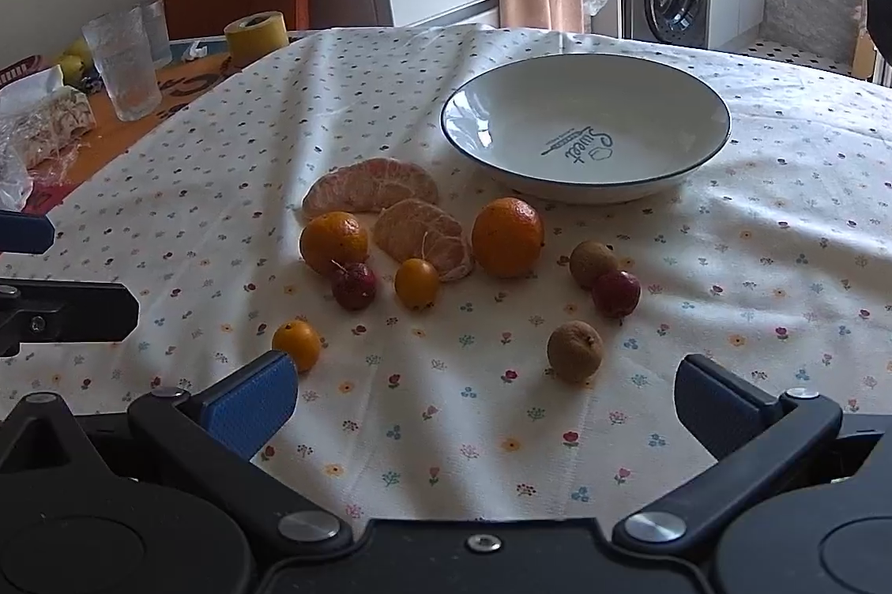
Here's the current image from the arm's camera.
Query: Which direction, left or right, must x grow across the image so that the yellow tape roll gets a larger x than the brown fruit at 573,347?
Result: Left
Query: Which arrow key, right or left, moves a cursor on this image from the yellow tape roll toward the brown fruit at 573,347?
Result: Right
